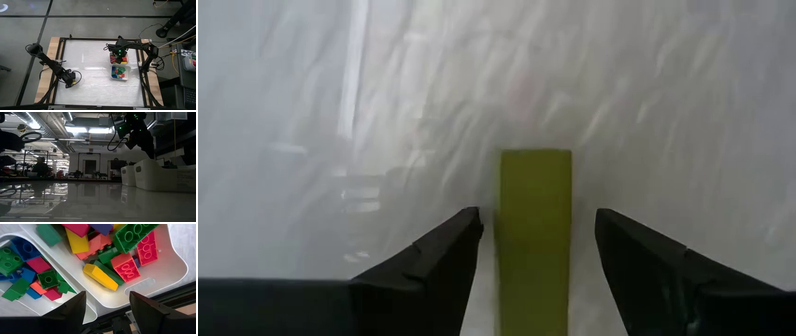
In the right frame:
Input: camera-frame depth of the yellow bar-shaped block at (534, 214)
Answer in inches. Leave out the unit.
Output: 4.0
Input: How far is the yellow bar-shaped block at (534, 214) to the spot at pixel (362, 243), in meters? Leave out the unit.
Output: 0.061
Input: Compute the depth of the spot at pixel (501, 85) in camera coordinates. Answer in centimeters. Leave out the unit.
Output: 10.6
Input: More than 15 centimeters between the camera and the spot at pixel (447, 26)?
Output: no
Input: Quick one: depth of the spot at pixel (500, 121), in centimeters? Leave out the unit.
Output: 10.8
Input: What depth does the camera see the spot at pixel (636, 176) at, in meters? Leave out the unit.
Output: 0.118
